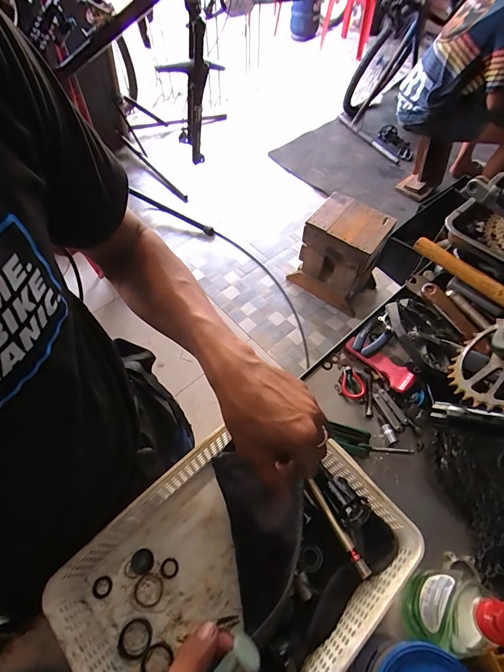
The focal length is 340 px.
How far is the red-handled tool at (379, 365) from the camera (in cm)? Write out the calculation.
Edges: (351, 338), (410, 387)
Physical size parallel to the image plane ≈ 12.7 cm
Size in the image = √((410 - 351)² + (387 - 338)²) = 77 px
Distance from the camera = focal length × physical size / size in the image = 340 × 12.7 / 77 = 56.1 cm
